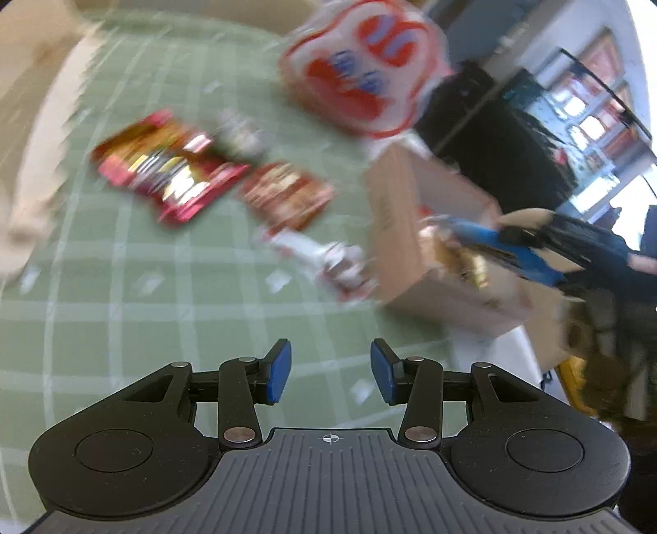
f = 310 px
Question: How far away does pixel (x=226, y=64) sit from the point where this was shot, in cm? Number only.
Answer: 38.5

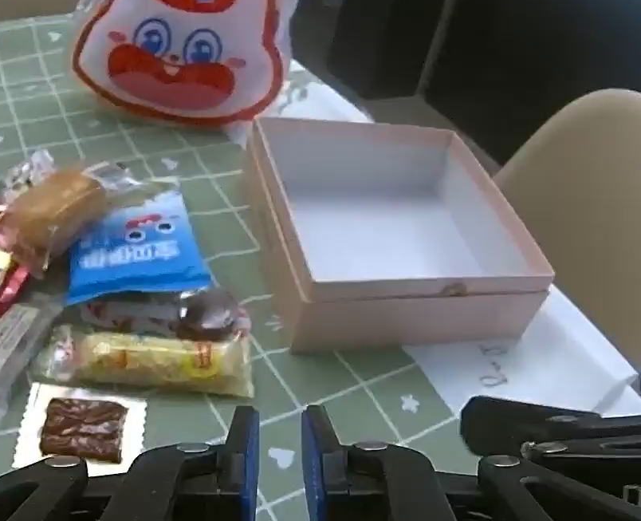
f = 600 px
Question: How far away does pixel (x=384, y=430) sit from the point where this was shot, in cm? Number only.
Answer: 37.5

